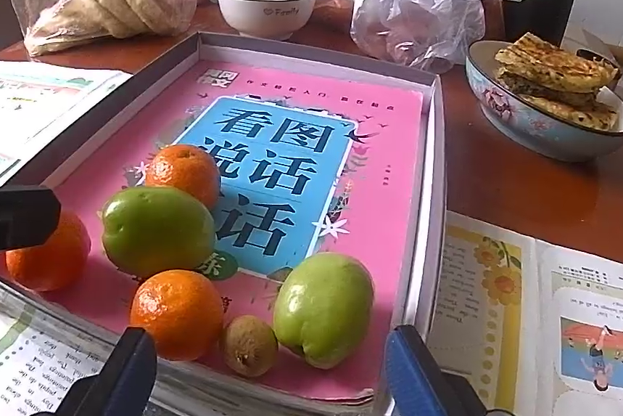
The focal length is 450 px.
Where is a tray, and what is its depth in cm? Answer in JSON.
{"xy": [434, 219], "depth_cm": 22.0}
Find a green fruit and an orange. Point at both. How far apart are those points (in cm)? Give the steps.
Green fruit: at (321, 309), depth ~ 16.1 cm
Orange: at (175, 312), depth ~ 16.4 cm
Gap across the image ~ 5.5 cm
Depth gap = 16.4 - 16.1 = 0.3 cm
Total distance = sqrt(gap across the image**2 + depth gap**2) = sqrt(5.5**2 + 0.3**2) = 5.5 cm
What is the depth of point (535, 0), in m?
0.464
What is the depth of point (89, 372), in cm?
18.3
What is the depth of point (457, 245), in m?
0.254
